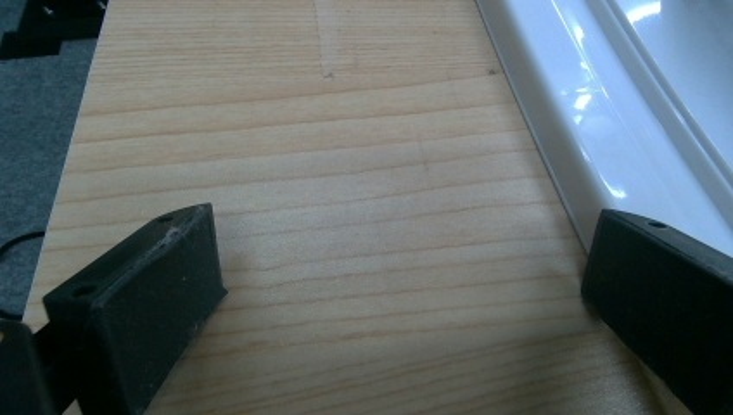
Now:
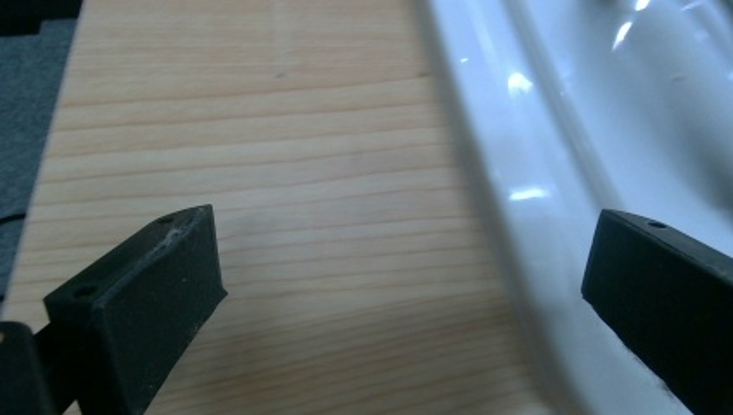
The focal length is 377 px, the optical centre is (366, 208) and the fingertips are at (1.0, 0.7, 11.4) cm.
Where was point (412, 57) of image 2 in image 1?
[478, 53]
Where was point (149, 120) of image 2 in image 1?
[183, 128]
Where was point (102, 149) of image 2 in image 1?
[132, 162]
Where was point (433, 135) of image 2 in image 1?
[513, 141]
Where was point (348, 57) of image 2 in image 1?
[405, 54]
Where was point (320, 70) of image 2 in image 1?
[374, 68]
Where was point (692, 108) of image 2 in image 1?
out of view
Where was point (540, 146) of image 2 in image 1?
[645, 153]
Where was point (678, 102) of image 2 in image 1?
out of view
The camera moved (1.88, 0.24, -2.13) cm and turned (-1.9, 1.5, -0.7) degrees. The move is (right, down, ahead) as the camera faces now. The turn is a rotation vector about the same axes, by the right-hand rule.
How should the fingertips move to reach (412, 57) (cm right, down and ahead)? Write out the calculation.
In image 1: (478, 53)
Lens distortion: small
Corrected for the turn = (478, 53) rotated by (1.9, -1.5, 0.7) degrees = (471, 41)
Disparity in x = 471 - 412 = 59 px
Pixels from centre = 471 - 366 = 105 px
Depth = (focal length * move right - pixels from centre * move ahead) / disparity = (377 * 1.88 - 105 * (-2.13)) / 59 = (708.76 - (-223.65)) / 59 = 932.41 / 59 = 15.8 cm
Right of the camera = (x - centre x) * depth / focal length = (412 - 366) * 15.8 / 377 = 1.9 cm
Down from the camera = (y - centre y) * depth / focal length = (57 - 208) * 15.8 / 377 = -6.3 cm
Offset = (right, down, depth) - fingertips = (1.9, -6.3, 15.8) - (1.0, 0.7, 11.4) = (0.9, -7.0, 4.4) cm
Between the fingers? no
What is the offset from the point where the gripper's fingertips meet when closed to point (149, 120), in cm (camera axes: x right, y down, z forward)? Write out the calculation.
In image 1: (183, 128)
Lens distortion: small
Corrected for the turn = (183, 128) rotated by (1.9, -1.5, 0.7) degrees = (170, 111)
Disparity in x = 170 - 149 = 21 px
Pixels from centre = 170 - 366 = -196 px
Depth = (focal length * move right - pixels from centre * move ahead) / disparity = (377 * 1.88 - (-196) * (-2.13)) / 21 = (708.76 - 417.48) / 21 = 291.28 / 21 = 13.9 cm
Right of the camera = (x - centre x) * depth / focal length = (149 - 366) * 13.9 / 377 = -8.0 cm
Down from the camera = (y - centre y) * depth / focal length = (120 - 208) * 13.9 / 377 = -3.2 cm
Offset = (right, down, depth) - fingertips = (-8.0, -3.2, 13.9) - (1.0, 0.7, 11.4) = (-9.0, -3.9, 2.5) cm
Between the fingers? no
